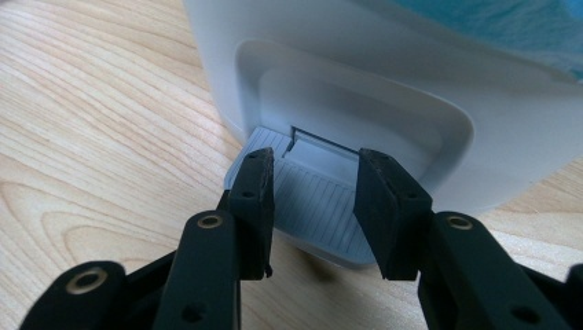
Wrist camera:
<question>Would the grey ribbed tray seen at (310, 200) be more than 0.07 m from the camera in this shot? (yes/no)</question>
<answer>Yes</answer>
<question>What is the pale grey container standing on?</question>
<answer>A light wood-grain surface</answer>
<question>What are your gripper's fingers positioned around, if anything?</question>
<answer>Your open fingers are on either side of the ribbed grey pedal-like piece at the bottom of the container.</answer>
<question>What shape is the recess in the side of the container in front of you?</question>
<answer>A rounded rectangle</answer>
